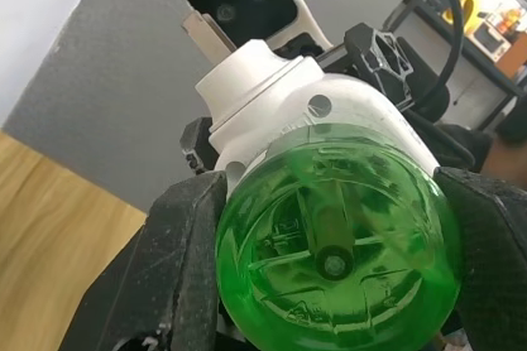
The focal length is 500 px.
1. I'm curious how wide the translucent green liquid bottle is.
roughly 4.4 centimeters
